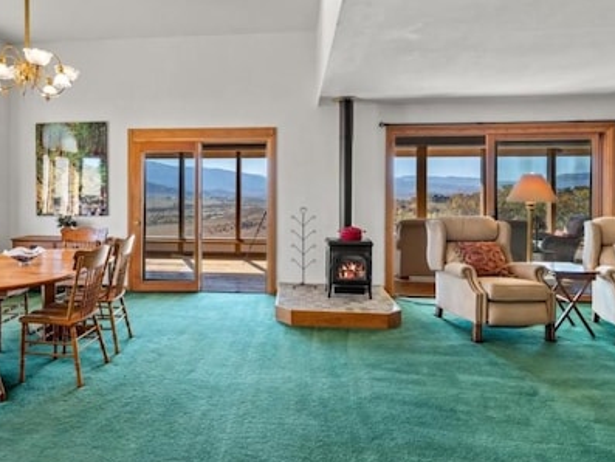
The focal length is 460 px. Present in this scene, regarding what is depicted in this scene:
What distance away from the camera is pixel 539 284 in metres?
4.50

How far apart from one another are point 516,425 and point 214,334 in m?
2.44

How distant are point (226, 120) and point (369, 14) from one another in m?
3.26

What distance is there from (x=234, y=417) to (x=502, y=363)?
224cm

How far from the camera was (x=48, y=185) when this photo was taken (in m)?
5.75

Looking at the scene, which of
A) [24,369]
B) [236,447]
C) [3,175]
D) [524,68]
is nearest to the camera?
[236,447]

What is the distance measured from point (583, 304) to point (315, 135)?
3.74 meters

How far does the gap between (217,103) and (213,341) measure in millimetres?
3090

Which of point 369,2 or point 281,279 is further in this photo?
point 281,279

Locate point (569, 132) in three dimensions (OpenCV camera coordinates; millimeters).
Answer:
(3075, -1201, 5913)

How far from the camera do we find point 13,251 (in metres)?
3.54

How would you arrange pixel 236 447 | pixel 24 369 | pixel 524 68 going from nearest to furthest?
pixel 236 447
pixel 24 369
pixel 524 68

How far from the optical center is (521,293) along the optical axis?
4415 mm

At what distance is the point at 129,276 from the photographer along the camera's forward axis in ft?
19.2

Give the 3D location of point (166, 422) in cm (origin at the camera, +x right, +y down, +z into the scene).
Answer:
(-83, 110, 270)

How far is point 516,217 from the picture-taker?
6.45 metres

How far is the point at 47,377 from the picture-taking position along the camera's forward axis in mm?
3191

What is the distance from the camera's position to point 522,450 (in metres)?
2.70

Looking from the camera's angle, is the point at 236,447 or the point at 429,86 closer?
the point at 236,447

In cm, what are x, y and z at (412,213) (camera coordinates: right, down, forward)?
(141, -27, 662)

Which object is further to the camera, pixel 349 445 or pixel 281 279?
pixel 281 279

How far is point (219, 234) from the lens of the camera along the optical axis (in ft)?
28.3

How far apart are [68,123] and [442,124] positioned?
4770 mm
